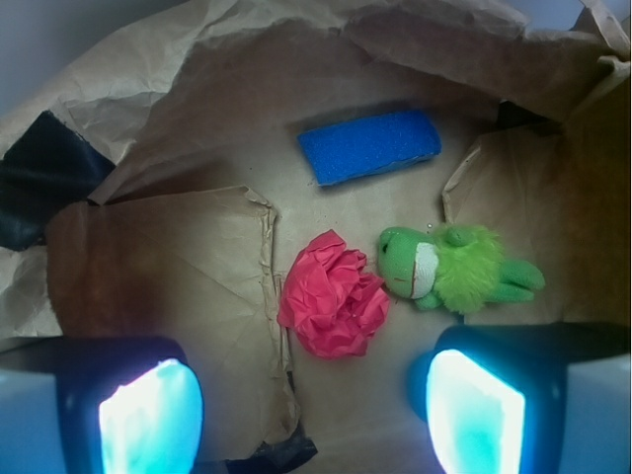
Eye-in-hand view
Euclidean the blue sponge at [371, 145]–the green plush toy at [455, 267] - 7.3 centimetres
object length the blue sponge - 6.8 centimetres
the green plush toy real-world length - 7.5 centimetres
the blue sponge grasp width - 2.9 centimetres
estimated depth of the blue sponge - 16.5 centimetres
